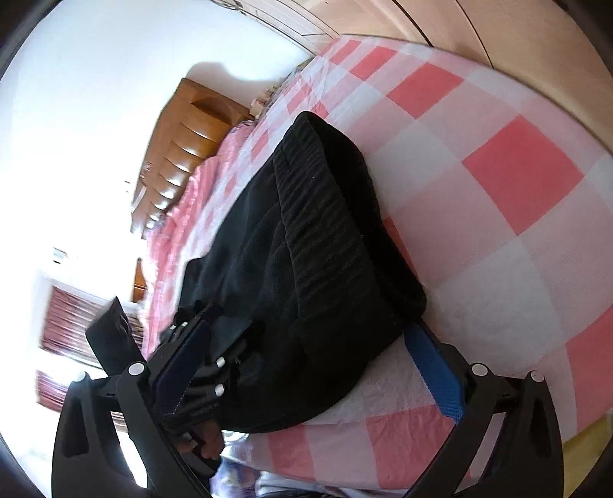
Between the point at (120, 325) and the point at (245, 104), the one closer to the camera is the point at (120, 325).
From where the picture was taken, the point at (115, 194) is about 1.749 m away.
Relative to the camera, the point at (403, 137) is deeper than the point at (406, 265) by 0.028 m.
